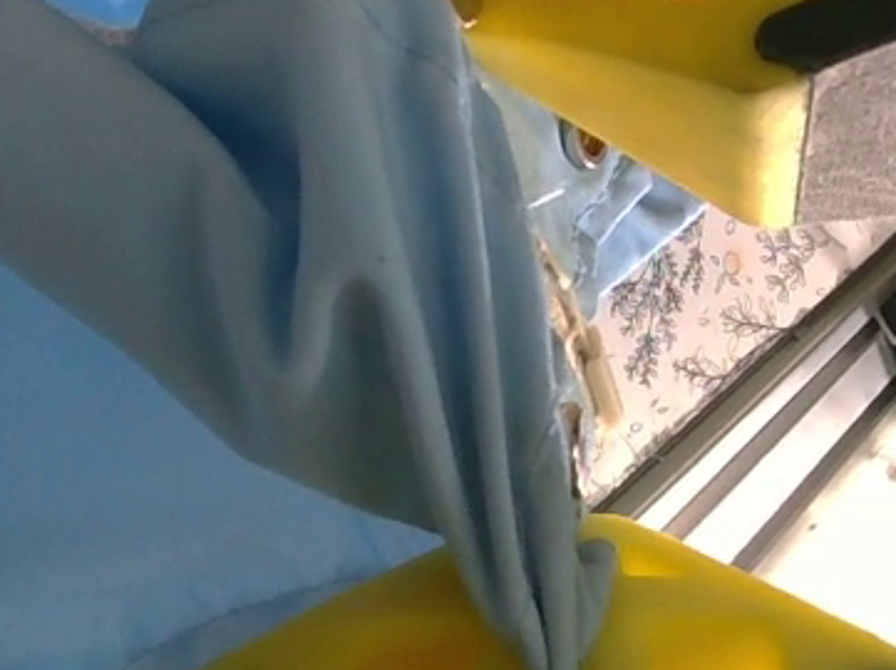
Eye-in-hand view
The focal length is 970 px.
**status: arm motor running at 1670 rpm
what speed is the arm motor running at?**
1670 rpm

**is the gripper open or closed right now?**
hard to tell from this view

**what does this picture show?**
a close-up of bunched light blue fabric at a yellow gripper, with a plant-patterned surface and a metallic rail behind it.

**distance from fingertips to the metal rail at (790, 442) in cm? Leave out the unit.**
29.5

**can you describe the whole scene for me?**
a light blue piece of fabric with folds and a metal eyelet fills much of the view, with yellow gripper parts at the top right and bottom. behind it there's a pale surface with a dark plant-like print, and a metallic rail or frame runs diagonally along the right side. a cord with a beige end hangs near the fabric's edge.

